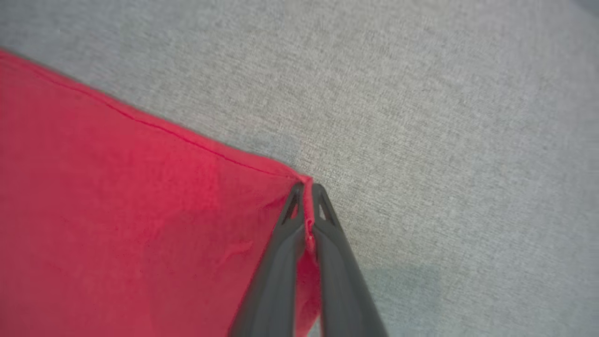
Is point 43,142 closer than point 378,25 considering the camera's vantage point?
Yes

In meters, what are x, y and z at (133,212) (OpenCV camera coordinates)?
(-0.073, 0.020, 0.101)

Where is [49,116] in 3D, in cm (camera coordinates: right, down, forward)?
(-10.9, -2.3, 9.6)

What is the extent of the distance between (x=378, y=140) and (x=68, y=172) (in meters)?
0.14

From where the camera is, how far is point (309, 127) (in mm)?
114

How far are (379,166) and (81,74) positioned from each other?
5.91 inches

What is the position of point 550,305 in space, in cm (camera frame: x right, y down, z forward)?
(15.5, 8.4, 13.1)

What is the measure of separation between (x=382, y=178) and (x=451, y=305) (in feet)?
0.27

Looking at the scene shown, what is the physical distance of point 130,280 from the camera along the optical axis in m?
0.10

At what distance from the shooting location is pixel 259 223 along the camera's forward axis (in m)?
0.11

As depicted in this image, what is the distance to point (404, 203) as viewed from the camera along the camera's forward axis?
11.9cm

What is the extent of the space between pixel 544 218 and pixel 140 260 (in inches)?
8.59

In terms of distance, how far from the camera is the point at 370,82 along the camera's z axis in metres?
0.12

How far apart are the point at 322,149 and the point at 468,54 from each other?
0.10 m

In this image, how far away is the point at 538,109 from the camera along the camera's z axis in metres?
0.13

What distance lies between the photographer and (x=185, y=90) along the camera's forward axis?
10.8 cm

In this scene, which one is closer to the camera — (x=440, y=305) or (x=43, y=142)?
(x=43, y=142)

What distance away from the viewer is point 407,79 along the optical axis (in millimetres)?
121

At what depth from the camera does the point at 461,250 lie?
0.12 meters

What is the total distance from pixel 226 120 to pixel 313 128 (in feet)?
0.14
